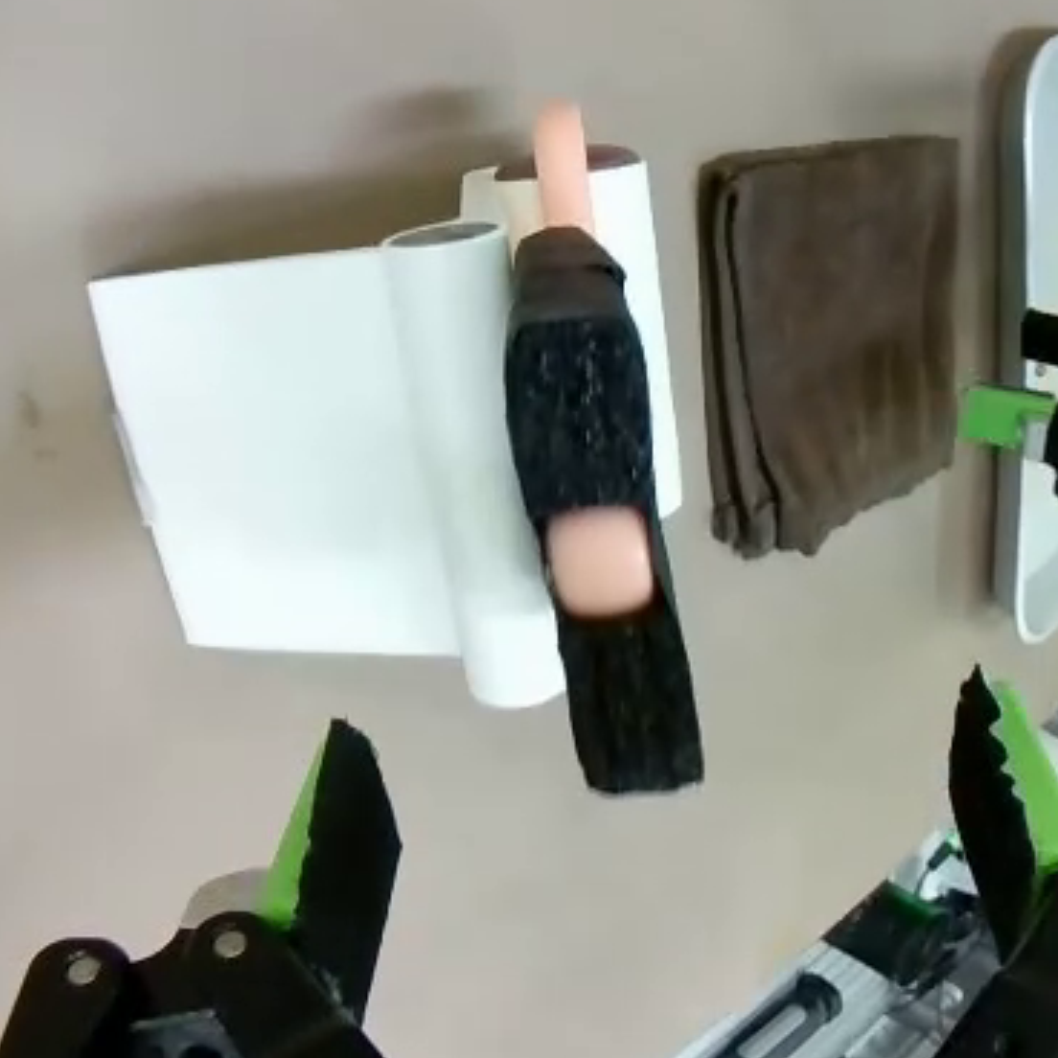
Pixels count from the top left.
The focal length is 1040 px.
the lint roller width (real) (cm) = 2.0
